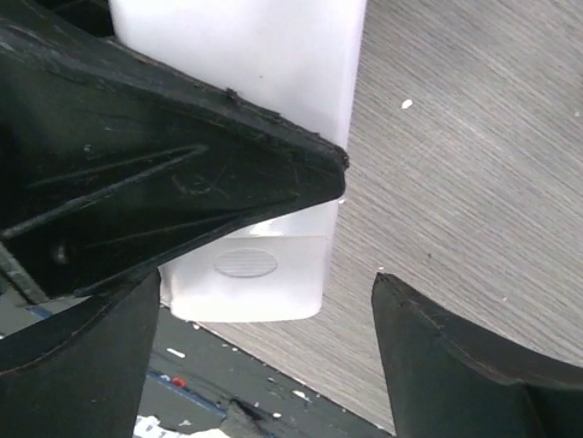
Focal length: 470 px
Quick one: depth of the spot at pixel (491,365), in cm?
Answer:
7.7
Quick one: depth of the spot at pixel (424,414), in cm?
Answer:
10.0
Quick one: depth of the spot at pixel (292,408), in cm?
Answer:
34.0
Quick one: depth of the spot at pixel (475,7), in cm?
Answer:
21.5
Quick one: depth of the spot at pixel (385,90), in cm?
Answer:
23.4
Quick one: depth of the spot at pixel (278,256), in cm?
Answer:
13.9
